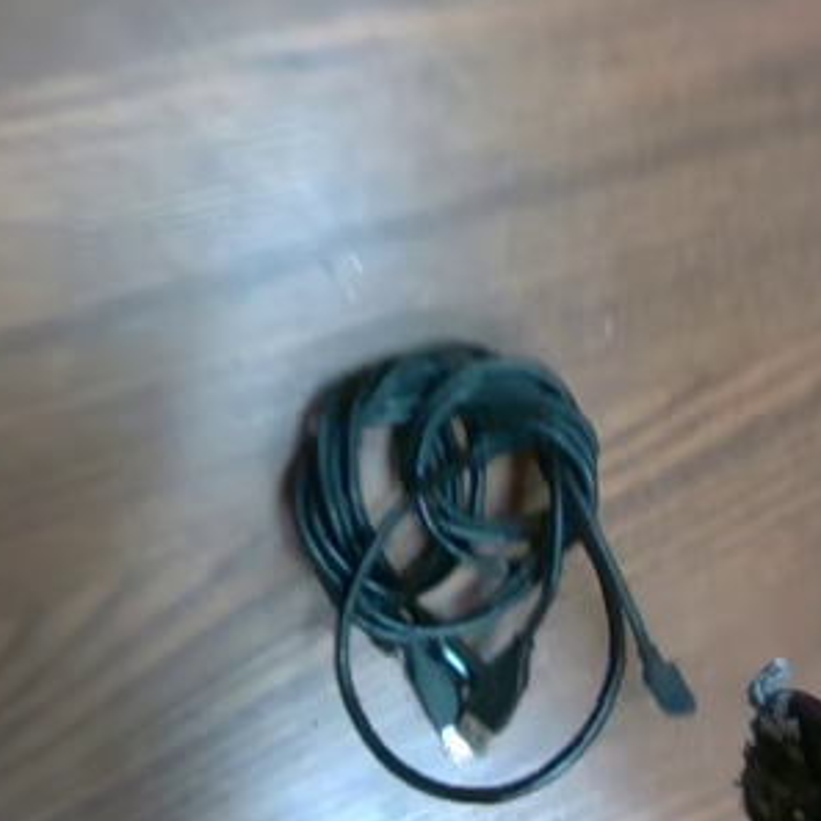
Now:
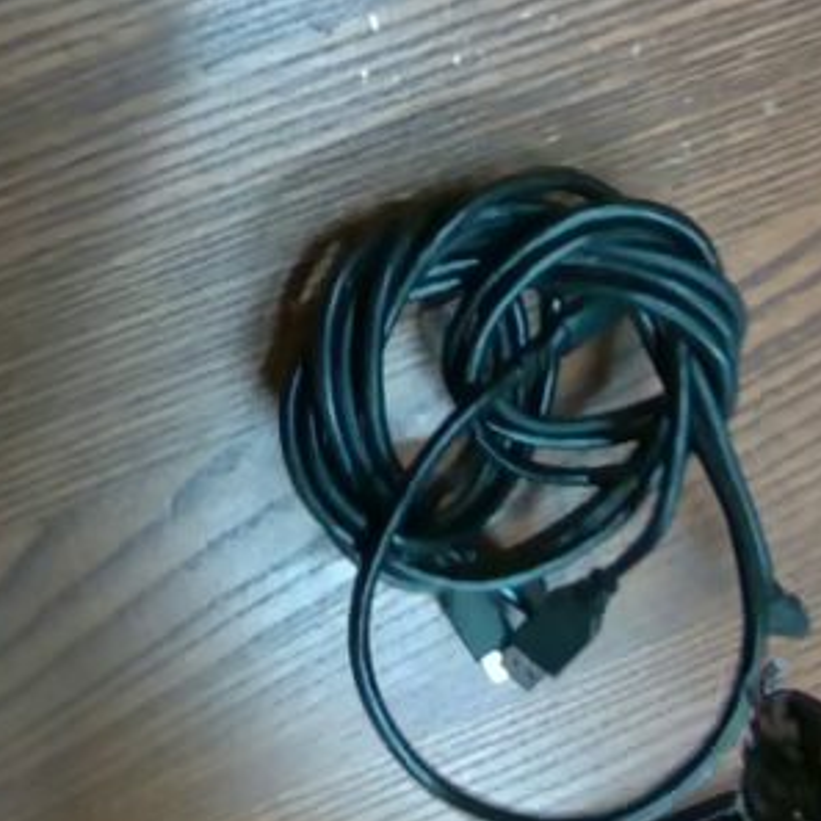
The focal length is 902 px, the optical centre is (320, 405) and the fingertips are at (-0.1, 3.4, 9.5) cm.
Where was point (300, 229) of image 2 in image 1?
[307, 385]
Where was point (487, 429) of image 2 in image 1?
[436, 522]
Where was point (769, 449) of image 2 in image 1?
[653, 575]
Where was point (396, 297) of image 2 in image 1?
[362, 418]
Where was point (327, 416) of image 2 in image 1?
[324, 495]
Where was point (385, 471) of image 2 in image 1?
[361, 536]
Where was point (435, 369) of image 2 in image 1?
[399, 484]
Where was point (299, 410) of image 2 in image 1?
[305, 496]
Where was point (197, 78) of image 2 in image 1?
[243, 290]
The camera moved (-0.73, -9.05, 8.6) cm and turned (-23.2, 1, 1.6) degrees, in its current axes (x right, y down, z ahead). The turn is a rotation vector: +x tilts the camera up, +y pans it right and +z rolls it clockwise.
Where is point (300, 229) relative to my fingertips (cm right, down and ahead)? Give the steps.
Same point in image 1: (307, 385)
Lens distortion: small
Corrected for the turn = (307, 385) rotated by (23.2, -1, -1.6) degrees = (283, -5)
Parallax in y = -5 − 229 = -234 px
Pixels from centre = -5 − 405 = -410 px
Depth = (focal length × move down − pixels from centre × move ahead) ÷ parallax = (902 × (-9.05) − (-410) × 8.6) ÷ (-234) = (-8163.1 − (-3526)) ÷ (-234) = -4637.1 ÷ (-234) = 19.8 cm
Right of the camera = (x − centre x) × depth ÷ focal length = (300 − 320) × 19.8 ÷ 902 = -0.4 cm
Down from the camera = (y − centre y) × depth ÷ focal length = (229 − 405) × 19.8 ÷ 902 = -3.9 cm
From the fingertips = (right, down, depth) − fingertips = (-0.4, -3.9, 19.8) − (-0.1, 3.4, 9.5) = (-0.3, -7.3, 10.3) cm
Between the fingers? no
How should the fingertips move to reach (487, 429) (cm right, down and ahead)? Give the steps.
Same point in image 1: (436, 522)
Lens distortion: small
Corrected for the turn = (436, 522) rotated by (23.2, -1, -1.6) degrees = (421, 147)
Parallax in y = 147 − 429 = -282 px
Pixels from centre = 147 − 405 = -258 px
Depth = (focal length × move down − pixels from centre × move ahead) ÷ parallax = (902 × (-9.05) − (-258) × 8.6) ÷ (-282) = (-8163.1 − (-2218.8)) ÷ (-282) = -5944.3 ÷ (-282) = 21.1 cm
Right of the camera = (x − centre x) × depth ÷ focal length = (487 − 320) × 21.1 ÷ 902 = 3.9 cm
Down from the camera = (y − centre y) × depth ÷ focal length = (429 − 405) × 21.1 ÷ 902 = 0.6 cm
From the fingertips = (right, down, depth) − fingertips = (3.9, 0.6, 21.1) − (-0.1, 3.4, 9.5) = (4.0, -2.8, 11.6) cm
Between the fingers? no
